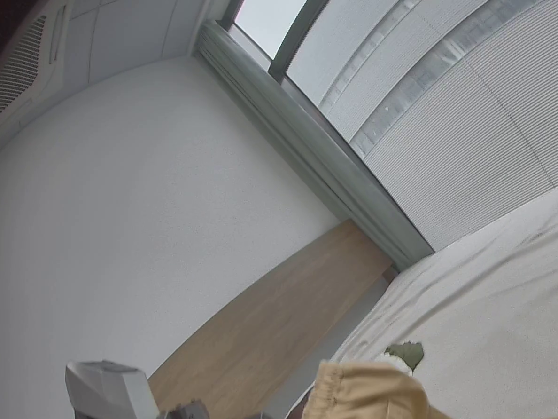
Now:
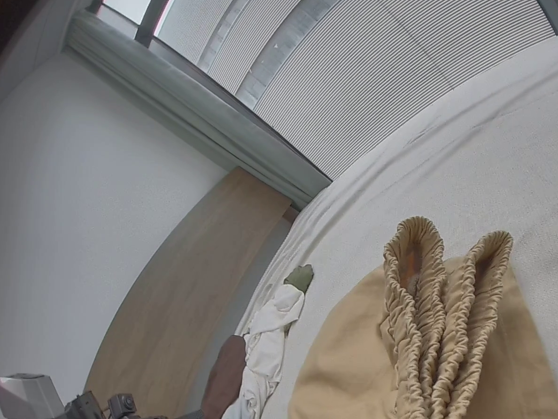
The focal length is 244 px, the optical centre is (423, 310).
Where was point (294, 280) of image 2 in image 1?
[403, 355]
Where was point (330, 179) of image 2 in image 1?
[433, 250]
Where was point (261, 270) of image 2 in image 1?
[353, 320]
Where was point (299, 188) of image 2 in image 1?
[401, 251]
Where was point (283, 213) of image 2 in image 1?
[384, 272]
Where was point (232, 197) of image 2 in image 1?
[340, 246]
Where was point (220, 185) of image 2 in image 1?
[332, 233]
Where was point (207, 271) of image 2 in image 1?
[305, 309]
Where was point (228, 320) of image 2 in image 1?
[314, 359]
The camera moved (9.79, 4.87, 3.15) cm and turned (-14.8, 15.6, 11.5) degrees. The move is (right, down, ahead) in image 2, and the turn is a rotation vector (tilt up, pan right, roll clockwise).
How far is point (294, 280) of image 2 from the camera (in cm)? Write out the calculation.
In image 1: (403, 355)
Lens distortion: too large to triangulate
Depth by eye ≈ 49.2 cm
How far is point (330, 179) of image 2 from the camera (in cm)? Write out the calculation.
In image 1: (433, 250)
Lens distortion: too large to triangulate
Depth by eye ≈ 120.0 cm
